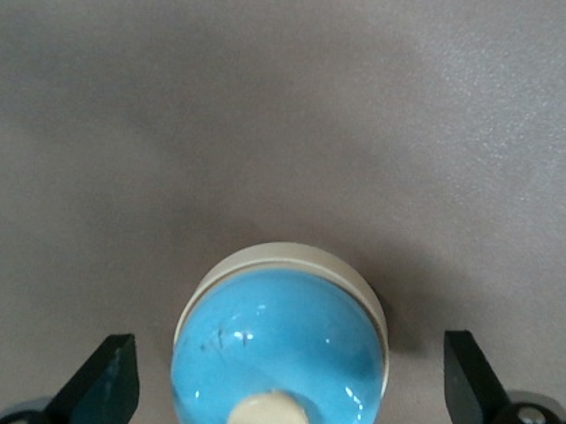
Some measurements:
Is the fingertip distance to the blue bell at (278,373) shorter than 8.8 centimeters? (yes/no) yes
